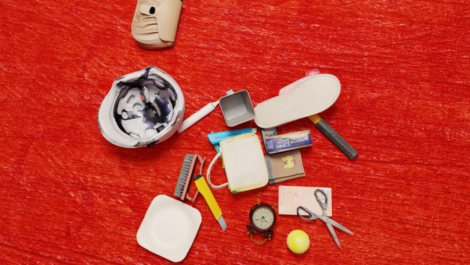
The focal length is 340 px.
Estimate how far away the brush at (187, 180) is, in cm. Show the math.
Edge pixels: (196, 153), (183, 200)
Real size parallel to the image plane: about 14.8 cm
Size in the image = sqrt((196 - 183)^2 + (200 - 153)^2) = 49 px
Distance = focal length * real size / size in the image = 340 * 14.8 / 49 = 102.7 cm
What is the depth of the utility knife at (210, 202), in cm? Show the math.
Edge pixels: (196, 174), (225, 229)
Real size parallel to the image plane: about 18.5 cm
Size in the image = sqrt((225 - 196)^2 + (229 - 174)^2) = 62 px
Distance = focal length * real size / size in the image = 340 * 18.5 / 62 = 101.5 cm
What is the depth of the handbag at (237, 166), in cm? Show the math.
Edge pixels: (206, 173), (268, 173)
Real size parallel to the image plane: about 18.4 cm
Size in the image = 268 - 206 = 62 px
Distance = focal length * real size / size in the image = 340 * 18.4 / 62 = 100.9 cm
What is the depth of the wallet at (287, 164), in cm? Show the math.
Edge pixels: (267, 170), (302, 162)
Real size parallel to the image plane: about 10.8 cm
Size in the image = sqrt((302 - 267)^2 + (170 - 162)^2) = 36 px
Distance = focal length * real size / size in the image = 340 * 10.8 / 36 = 102.0 cm
